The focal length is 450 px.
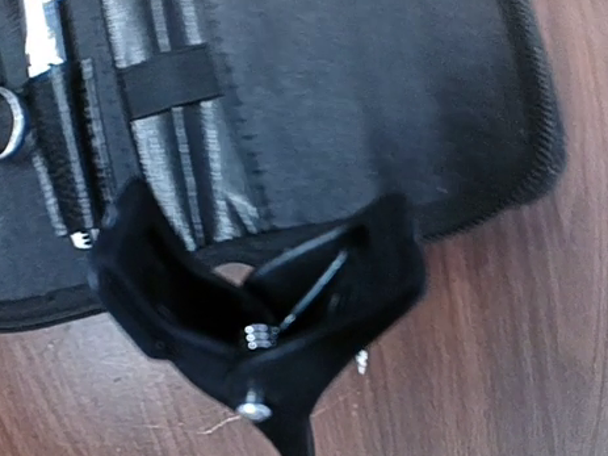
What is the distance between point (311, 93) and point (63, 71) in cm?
7.8

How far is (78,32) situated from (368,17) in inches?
3.63

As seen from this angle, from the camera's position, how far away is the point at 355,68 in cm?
12.3

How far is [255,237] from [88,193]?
54 mm

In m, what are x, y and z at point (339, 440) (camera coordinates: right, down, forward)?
(0.014, 0.080, 0.155)

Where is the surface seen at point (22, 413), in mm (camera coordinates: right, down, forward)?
(-115, 74, 146)

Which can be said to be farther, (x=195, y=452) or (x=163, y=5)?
(x=195, y=452)

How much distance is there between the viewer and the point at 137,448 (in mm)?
151

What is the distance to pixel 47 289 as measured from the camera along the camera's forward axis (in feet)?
0.442

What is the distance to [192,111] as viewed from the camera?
130 millimetres

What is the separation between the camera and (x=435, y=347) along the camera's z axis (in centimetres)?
15.3

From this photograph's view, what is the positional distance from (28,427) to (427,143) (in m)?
0.184

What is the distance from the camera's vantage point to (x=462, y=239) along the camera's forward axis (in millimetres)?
149

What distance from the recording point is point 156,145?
13.1 centimetres

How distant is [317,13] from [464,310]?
0.112 m

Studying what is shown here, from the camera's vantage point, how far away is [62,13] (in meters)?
0.120

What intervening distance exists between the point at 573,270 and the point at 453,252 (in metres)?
0.055

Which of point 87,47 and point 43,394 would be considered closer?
point 87,47

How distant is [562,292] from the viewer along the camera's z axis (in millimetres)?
155

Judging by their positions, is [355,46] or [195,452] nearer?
[355,46]

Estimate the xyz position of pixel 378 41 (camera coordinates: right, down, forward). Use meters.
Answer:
(0.022, -0.055, 0.123)
